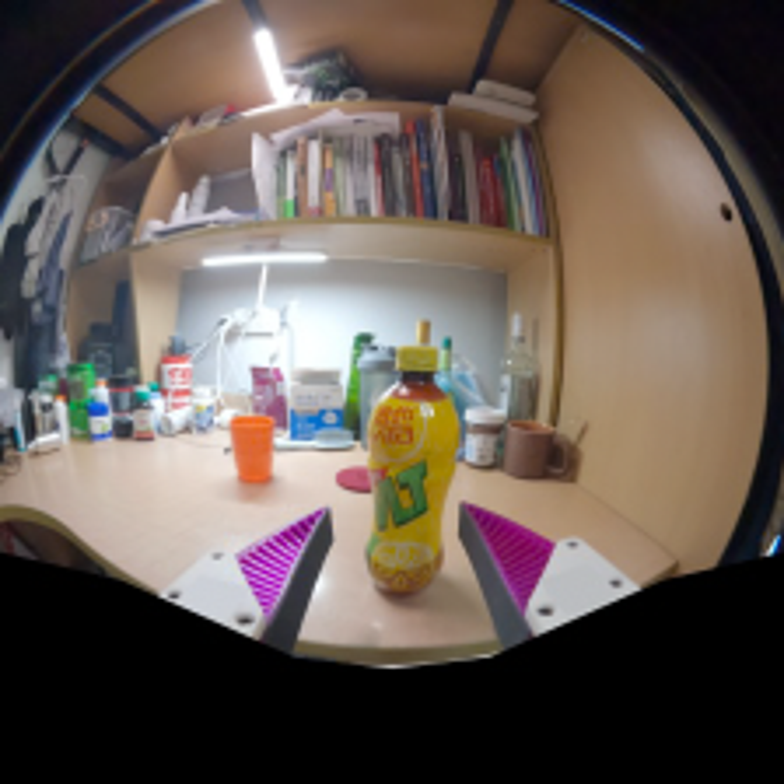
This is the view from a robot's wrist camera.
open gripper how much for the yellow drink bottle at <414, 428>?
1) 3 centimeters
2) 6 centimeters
2
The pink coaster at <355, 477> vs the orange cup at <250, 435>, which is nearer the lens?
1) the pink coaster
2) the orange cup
2
